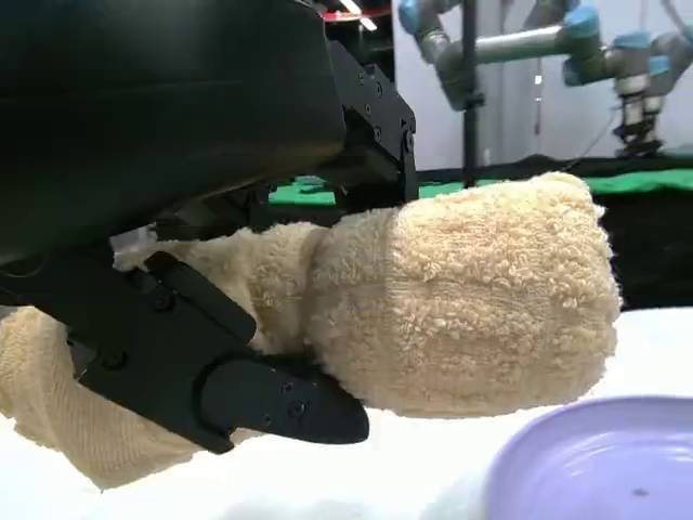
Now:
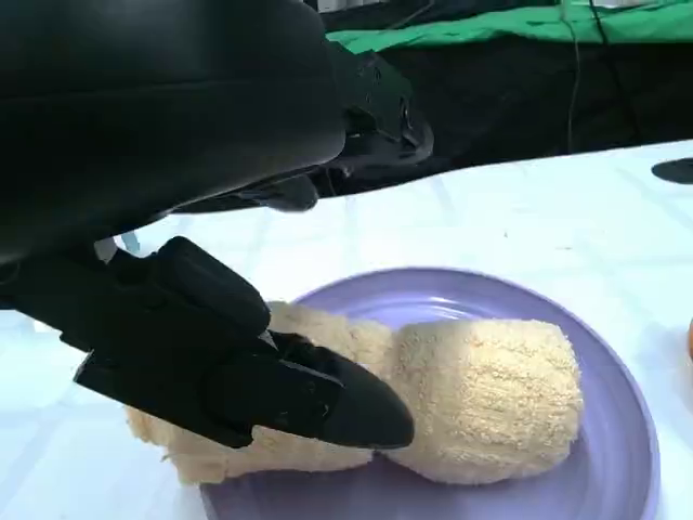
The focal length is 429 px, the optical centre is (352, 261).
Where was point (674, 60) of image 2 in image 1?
out of view
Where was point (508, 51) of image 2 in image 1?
[674, 204]
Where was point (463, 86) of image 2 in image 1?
[622, 234]
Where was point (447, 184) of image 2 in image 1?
[648, 323]
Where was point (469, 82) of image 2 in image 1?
[628, 231]
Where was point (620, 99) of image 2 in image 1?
out of view
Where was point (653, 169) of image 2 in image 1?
out of view
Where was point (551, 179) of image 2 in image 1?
out of view
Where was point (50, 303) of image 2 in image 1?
on the gripper
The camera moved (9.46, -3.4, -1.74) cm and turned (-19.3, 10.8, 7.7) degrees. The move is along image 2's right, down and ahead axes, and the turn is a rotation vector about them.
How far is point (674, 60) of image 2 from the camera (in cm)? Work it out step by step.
In image 1: out of view, so can't triangulate
Depth by eye ≈ 64.5 cm
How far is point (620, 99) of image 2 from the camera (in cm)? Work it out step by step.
In image 1: out of view, so can't triangulate
Depth by eye ≈ 68.3 cm
